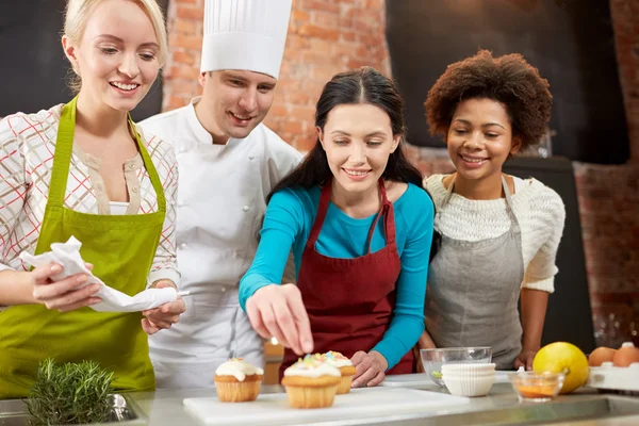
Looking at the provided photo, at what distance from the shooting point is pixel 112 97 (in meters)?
1.57

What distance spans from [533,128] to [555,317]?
7.60 ft

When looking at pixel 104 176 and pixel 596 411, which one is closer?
pixel 596 411

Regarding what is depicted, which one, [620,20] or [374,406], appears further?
[620,20]

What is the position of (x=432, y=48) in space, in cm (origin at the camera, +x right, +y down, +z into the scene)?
(75, -108, 450)

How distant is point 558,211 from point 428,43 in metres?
2.39

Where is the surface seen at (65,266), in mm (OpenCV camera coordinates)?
(-441, 93, 1186)

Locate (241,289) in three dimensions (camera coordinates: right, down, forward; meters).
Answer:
(-0.18, 0.17, 1.56)

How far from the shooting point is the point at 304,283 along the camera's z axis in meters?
1.97

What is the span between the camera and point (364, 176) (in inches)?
71.4

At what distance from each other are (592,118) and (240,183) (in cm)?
359

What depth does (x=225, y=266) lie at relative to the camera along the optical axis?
2088 millimetres

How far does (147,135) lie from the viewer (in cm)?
180

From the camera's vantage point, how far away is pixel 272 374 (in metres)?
3.58

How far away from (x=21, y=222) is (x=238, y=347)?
2.81ft

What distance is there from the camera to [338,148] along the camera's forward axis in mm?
1842

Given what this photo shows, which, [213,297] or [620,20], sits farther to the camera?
[620,20]

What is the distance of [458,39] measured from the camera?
4594 millimetres

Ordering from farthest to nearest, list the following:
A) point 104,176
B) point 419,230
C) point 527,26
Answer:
point 527,26 → point 419,230 → point 104,176

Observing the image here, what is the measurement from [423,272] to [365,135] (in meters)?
0.46

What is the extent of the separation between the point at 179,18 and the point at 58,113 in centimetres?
240

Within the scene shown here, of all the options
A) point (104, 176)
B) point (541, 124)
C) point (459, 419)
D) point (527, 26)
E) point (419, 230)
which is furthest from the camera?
point (527, 26)

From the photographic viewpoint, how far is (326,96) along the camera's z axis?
195 centimetres
